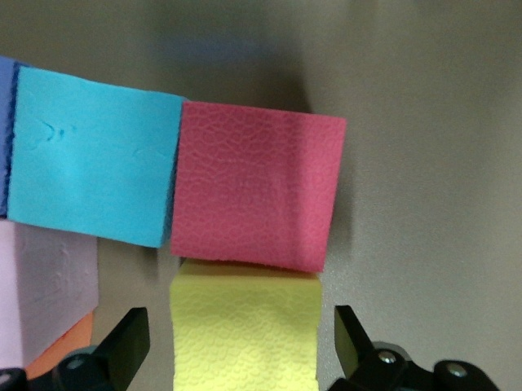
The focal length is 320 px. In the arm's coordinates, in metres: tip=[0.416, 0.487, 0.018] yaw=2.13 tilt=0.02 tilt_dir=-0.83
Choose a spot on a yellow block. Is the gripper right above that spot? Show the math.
Yellow block: pixel (245, 330)
Going straight down, the gripper lands at: (241, 311)
Gap right in the picture ≈ 0.004 m
Gap up in the picture ≈ 0.014 m (measured parallel to the ground, though from here the point appears below the landing spot)
Picture right, in the arm's axes = (cos(yaw), sin(yaw)) = (cos(2.13), sin(2.13)) = (-0.531, 0.848)
Picture up, in the arm's axes = (-sin(yaw), cos(yaw)) = (-0.848, -0.531)
Move = gap right · picture right + gap up · picture up = 0.004 · (-0.531, 0.848) + 0.014 · (-0.848, -0.531) = (-0.014, -0.004) m
Target = tip + move = (0.416, 0.487) + (-0.014, -0.004) = (0.402, 0.483) m
Distance to move = √((-0.014)² + (-0.004)²) = 0.015 m
Lined up (within 0.02 m)? 0.015 < 0.02, so yes
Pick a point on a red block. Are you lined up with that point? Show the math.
Red block: pixel (257, 191)
Going straight down, the gripper lands at: (241, 311)
Gap right in the picture ≈ 0.010 m
Gap up in the picture ≈ 0.067 m
Picture right, in the arm's axes = (cos(yaw), sin(yaw)) = (cos(2.13), sin(2.13)) = (-0.531, 0.848)
Picture up, in the arm's axes = (-sin(yaw), cos(yaw)) = (-0.848, -0.531)
Move = gap right · picture right + gap up · picture up = 0.010 · (-0.531, 0.848) + 0.067 · (-0.848, -0.531) = (-0.062, -0.027) m
Target = tip + move = (0.416, 0.487) + (-0.062, -0.027) = (0.354, 0.460) m
Distance to move = √((-0.062)² + (-0.027)²) = 0.068 m
Lined up (within 0.02 m)? 0.068 ≥ 0.02, so no
